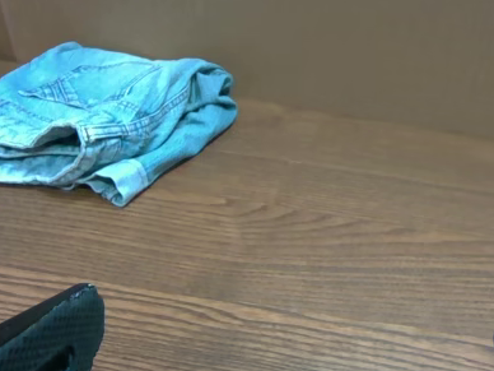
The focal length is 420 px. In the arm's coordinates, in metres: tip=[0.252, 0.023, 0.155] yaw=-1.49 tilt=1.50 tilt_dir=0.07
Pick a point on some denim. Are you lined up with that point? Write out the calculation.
Denim: pixel (93, 117)
Where the gripper would land if lowered vertically: below the image
Error right in the image ≈ -0.169 m
Error up in the image ≈ 0.265 m
Image right, in the arm's axes = (cos(yaw), sin(yaw)) = (cos(-1.49), sin(-1.49)) = (0.081, -0.997)
Image up, in the arm's axes = (-sin(yaw), cos(yaw)) = (0.997, 0.081)
Move = error right * image right + error up * image up = -0.169 * (0.081, -0.997) + 0.265 * (0.997, 0.081) = (0.251, 0.190) m
Goal = tip + move = (0.252, 0.023) + (0.251, 0.190) = (0.503, 0.213) m
Distance to move = sqrt(0.251^2 + 0.190^2) = 0.315 m
Lined up (within 0.02 m)? 0.315 >= 0.02, so no
